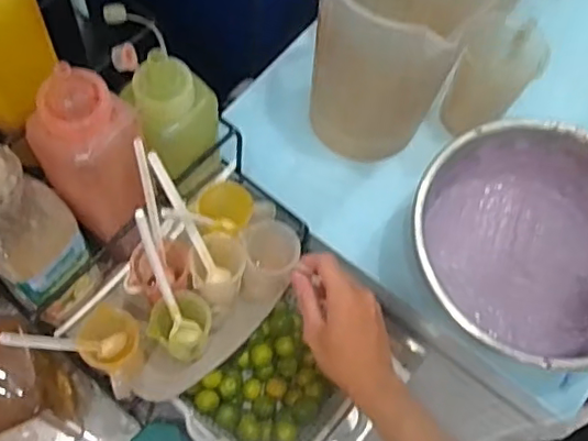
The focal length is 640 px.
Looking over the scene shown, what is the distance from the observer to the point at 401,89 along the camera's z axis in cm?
67.1

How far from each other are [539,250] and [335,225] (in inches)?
9.14

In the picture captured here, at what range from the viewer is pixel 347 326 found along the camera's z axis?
0.573 m

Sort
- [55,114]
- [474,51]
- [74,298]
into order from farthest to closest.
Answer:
1. [474,51]
2. [74,298]
3. [55,114]

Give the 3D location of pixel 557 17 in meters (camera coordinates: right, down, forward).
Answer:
(0.363, -0.278, 0.953)

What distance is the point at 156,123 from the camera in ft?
1.892

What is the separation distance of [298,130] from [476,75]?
21.7 centimetres

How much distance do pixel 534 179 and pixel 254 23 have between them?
39.1 centimetres

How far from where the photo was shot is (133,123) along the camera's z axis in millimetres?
526

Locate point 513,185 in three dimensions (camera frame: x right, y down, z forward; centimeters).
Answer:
(25.0, -3.8, 76.3)

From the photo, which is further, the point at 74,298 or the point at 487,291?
the point at 487,291

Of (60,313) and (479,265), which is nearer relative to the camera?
(60,313)

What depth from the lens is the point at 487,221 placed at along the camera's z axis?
753 mm

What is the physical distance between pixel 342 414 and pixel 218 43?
48.8 centimetres

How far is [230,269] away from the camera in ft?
1.997

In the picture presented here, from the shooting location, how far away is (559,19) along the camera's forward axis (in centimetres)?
95.2

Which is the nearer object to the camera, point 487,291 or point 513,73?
point 487,291

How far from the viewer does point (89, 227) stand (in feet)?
1.879

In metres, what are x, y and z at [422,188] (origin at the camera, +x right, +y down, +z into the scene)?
(0.131, -0.031, 0.678)

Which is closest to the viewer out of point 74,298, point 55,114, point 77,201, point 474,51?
point 55,114

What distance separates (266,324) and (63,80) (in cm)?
34.2

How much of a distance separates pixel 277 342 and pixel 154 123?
27.6cm

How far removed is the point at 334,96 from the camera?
71.6cm
